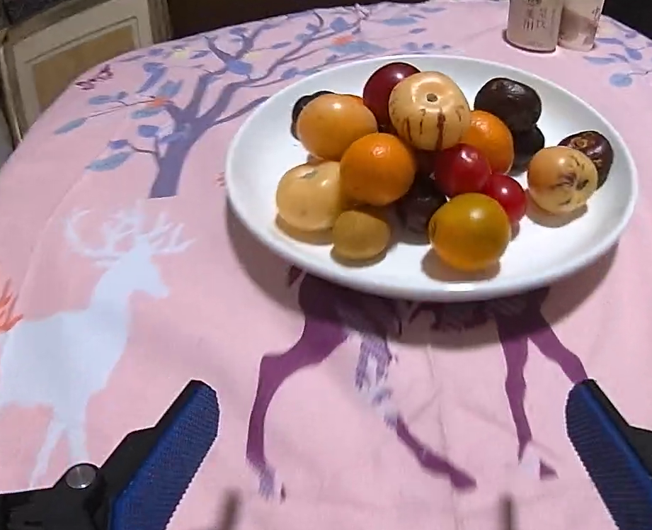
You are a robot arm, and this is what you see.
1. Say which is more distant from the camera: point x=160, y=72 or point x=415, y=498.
Point x=160, y=72.
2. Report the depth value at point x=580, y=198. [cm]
~21.0 cm.
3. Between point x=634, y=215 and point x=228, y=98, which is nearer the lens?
Point x=634, y=215.
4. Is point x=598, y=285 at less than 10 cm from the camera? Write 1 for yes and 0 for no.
0
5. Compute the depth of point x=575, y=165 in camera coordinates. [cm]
~20.2 cm.
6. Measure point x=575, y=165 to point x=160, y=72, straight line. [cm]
~46.4 cm.
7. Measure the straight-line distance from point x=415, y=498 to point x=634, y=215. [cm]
~22.4 cm.
